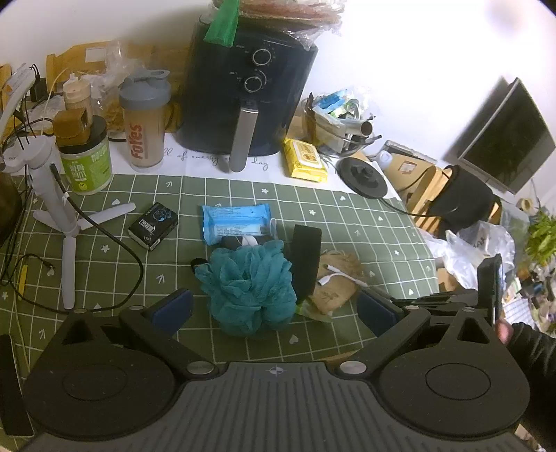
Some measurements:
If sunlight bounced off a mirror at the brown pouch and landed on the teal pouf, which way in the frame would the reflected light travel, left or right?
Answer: left
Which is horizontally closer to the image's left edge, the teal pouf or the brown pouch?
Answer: the teal pouf
